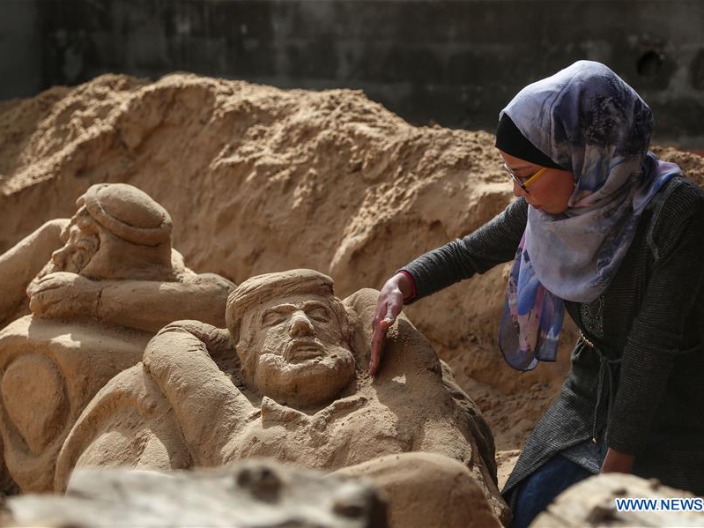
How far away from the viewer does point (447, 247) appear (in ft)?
13.5

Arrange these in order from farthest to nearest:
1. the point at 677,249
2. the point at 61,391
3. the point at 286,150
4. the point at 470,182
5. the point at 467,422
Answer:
the point at 286,150
the point at 470,182
the point at 61,391
the point at 467,422
the point at 677,249

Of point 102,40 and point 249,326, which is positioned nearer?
point 249,326

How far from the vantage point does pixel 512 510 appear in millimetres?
3815

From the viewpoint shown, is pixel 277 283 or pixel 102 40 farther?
pixel 102 40

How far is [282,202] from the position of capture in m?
7.27

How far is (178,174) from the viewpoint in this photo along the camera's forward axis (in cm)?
800

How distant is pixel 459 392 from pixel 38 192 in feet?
16.5

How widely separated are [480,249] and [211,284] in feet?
5.07

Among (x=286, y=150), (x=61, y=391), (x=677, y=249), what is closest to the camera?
(x=677, y=249)

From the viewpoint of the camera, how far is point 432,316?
6.27m

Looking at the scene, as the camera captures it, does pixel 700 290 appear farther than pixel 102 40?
No

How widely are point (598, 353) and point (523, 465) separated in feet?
1.66

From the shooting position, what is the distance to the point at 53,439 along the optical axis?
4.72 m

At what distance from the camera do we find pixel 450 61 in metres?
8.21

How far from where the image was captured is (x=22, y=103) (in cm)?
956

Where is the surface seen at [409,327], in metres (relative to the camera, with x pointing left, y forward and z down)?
(-0.22, 4.05, 0.24)

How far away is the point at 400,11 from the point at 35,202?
3155 millimetres

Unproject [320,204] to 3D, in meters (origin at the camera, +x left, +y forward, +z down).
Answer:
(0.21, 7.10, -0.39)

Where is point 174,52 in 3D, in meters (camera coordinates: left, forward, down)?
(1.59, 9.67, -1.90)

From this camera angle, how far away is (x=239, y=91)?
810cm

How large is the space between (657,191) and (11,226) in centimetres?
598

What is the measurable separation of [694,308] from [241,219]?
4.46 m
